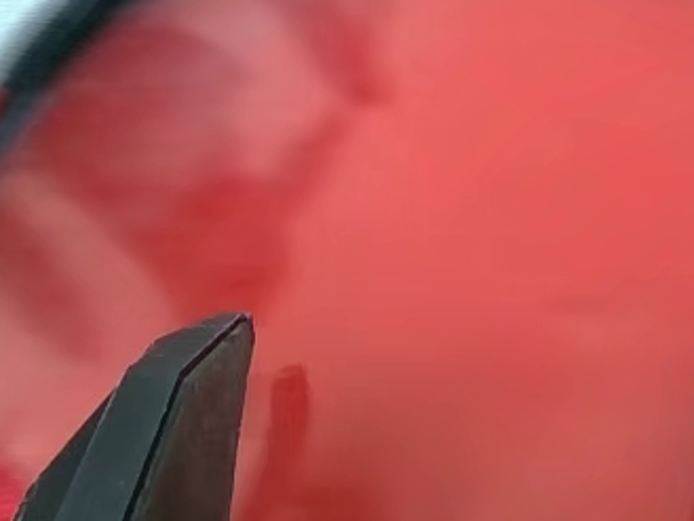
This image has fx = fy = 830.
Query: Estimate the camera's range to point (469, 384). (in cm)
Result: 13.4 cm
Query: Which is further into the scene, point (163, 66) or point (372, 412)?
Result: point (163, 66)
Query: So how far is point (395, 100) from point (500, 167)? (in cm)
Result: 2.4 cm
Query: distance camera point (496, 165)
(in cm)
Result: 15.0 cm
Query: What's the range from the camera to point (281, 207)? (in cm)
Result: 14.7 cm
